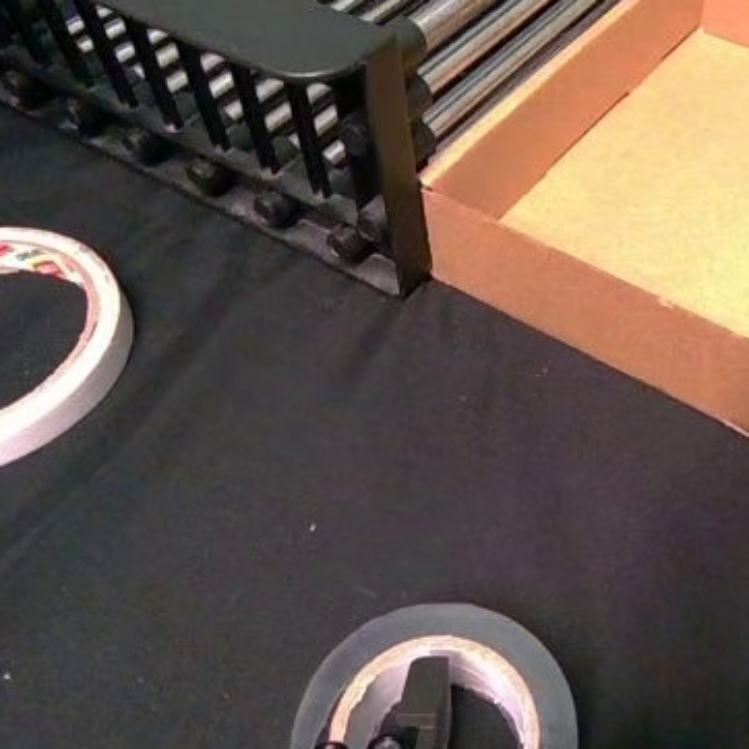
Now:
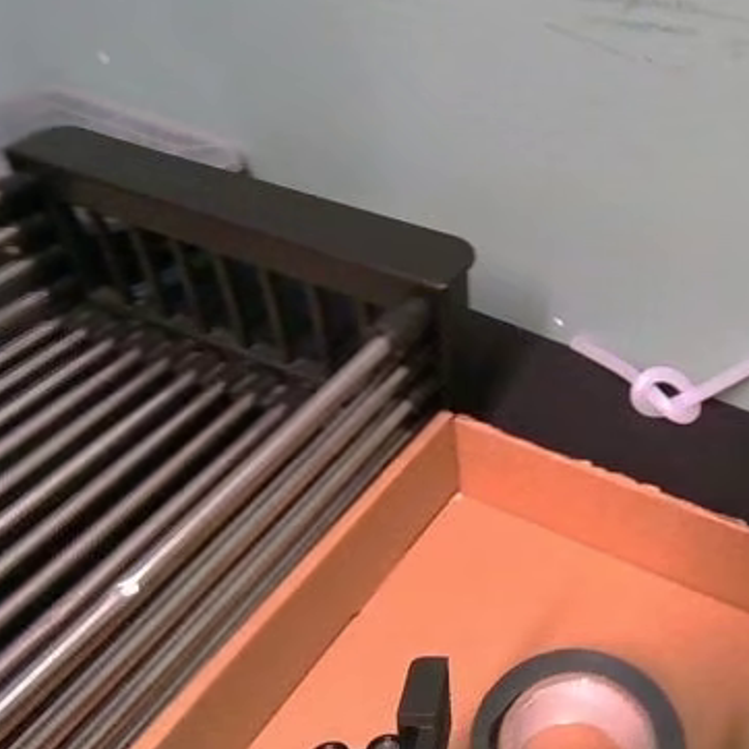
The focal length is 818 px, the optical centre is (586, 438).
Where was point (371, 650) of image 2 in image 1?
[641, 119]
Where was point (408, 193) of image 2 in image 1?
out of view
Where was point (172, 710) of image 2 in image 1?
[531, 85]
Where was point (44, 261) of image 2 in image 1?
out of view
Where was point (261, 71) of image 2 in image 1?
out of view
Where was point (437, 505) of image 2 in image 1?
[683, 33]
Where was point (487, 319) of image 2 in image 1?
out of view
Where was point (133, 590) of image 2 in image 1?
out of view
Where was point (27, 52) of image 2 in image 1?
out of view
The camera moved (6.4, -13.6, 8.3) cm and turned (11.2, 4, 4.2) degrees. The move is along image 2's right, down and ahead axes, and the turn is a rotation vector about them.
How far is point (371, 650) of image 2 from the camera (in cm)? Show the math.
In image 1: (641, 119)
Lens distortion: small
With the camera's turn undone = (641, 119) rotated by (-11.2, -4, -4.2) degrees = (566, 292)
Shift in y = 292 − 650 = -358 px
Pixels from centre = 292 − 438 = -146 px
Depth = (focal length × move down − pixels from centre × move ahead) ÷ shift = (818 × (-13.6) − (-146) × 8.3) ÷ (-358) = (-11124.8 − (-1211.8)) ÷ (-358) = -9913 ÷ (-358) = 27.7 cm
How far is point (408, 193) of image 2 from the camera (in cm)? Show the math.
In image 1: out of view, so can't triangulate
Depth by eye ≈ 38.8 cm
